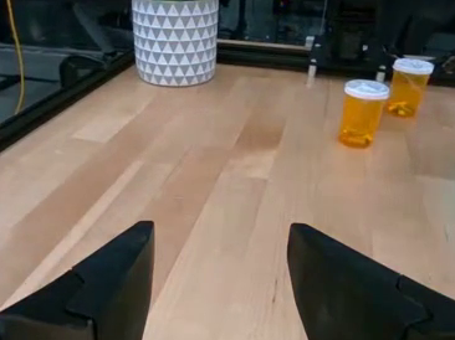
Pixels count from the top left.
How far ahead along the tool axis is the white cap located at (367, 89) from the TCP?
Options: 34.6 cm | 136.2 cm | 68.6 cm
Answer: 34.6 cm
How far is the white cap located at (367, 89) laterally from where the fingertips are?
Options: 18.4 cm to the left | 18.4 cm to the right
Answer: 18.4 cm to the right
